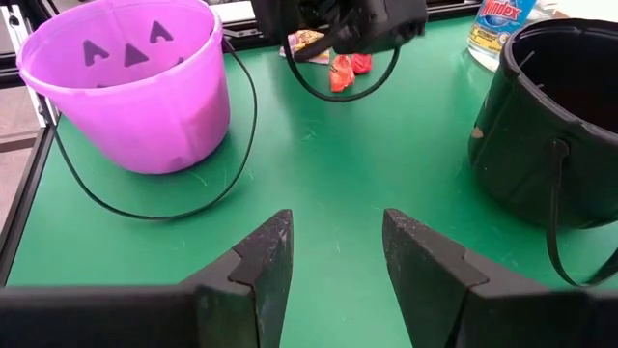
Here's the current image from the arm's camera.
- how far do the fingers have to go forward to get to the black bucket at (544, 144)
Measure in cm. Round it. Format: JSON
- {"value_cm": 13}
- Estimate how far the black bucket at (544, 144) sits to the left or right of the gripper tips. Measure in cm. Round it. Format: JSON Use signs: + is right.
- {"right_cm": 17}
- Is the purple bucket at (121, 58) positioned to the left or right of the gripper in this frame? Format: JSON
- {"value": "left"}
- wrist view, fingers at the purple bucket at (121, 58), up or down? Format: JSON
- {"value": "up"}
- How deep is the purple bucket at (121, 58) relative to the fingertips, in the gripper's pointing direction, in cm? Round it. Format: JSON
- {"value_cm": 29}
